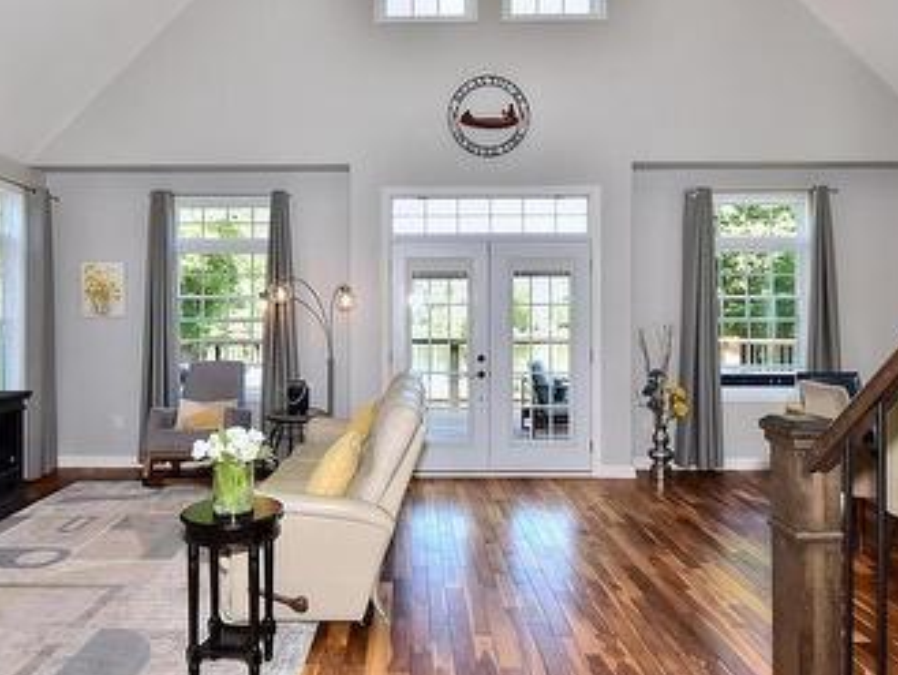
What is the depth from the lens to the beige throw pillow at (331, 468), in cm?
336.1
